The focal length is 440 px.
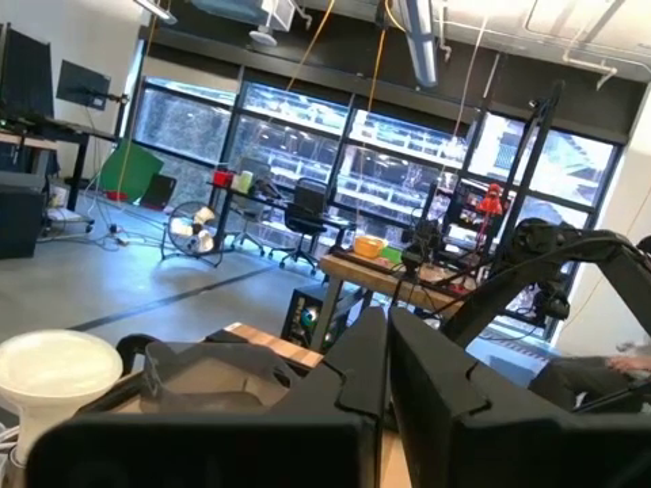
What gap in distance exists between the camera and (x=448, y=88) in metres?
4.544

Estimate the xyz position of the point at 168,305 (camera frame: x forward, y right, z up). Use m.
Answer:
(3.165, -1.107, -0.438)

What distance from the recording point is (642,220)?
3.832 metres

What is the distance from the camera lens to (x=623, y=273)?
0.472 meters

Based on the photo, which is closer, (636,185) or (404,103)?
(636,185)

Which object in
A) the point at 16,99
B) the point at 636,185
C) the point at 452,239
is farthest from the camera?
the point at 636,185

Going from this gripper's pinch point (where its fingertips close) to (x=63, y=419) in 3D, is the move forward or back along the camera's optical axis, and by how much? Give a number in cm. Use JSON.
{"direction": "forward", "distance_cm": 24.0}

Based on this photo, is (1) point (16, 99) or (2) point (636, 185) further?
(2) point (636, 185)

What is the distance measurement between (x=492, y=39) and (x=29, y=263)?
14.768 ft

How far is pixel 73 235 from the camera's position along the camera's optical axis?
4.099 metres

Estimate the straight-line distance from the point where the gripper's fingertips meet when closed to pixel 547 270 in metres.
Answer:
0.534

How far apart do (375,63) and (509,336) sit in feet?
10.385

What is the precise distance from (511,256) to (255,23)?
480.9 cm

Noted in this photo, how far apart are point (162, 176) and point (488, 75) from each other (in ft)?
12.438

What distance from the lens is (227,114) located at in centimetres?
515.5

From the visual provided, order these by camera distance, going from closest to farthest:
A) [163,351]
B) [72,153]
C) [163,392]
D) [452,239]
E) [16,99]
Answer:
[163,392] → [163,351] → [452,239] → [16,99] → [72,153]

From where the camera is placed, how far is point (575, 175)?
13.986 ft

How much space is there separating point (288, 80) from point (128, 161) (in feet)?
6.660

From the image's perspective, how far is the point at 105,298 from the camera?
117.24 inches

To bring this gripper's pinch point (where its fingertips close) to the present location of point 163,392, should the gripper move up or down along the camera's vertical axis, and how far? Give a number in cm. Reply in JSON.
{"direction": "down", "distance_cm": 16.6}

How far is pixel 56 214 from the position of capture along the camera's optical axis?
394.7cm

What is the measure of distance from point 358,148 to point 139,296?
8.992 ft

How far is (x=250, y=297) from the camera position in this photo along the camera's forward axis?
12.499 ft

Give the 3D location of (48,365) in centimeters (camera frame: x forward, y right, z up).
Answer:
(35.2, -21.7, -9.5)

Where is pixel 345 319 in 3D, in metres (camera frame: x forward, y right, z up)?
(2.788, 0.129, -0.478)

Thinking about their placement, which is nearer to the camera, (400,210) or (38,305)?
(38,305)

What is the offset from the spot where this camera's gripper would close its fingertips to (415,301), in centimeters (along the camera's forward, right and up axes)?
(180.2, 38.2, -23.3)
